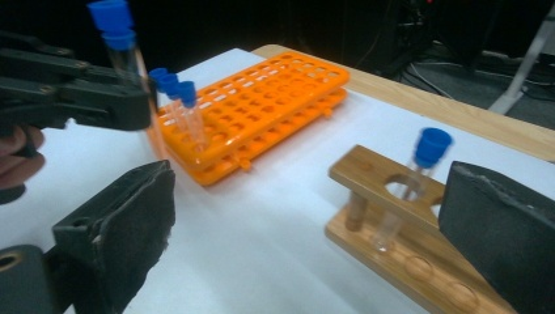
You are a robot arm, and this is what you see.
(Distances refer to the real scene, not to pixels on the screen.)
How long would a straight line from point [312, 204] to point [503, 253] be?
roughly 21.3 centimetres
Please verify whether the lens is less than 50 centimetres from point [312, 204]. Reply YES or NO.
YES
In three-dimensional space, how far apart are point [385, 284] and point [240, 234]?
roughly 12.8 centimetres
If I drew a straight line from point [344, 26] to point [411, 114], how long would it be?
roughly 123.7 centimetres
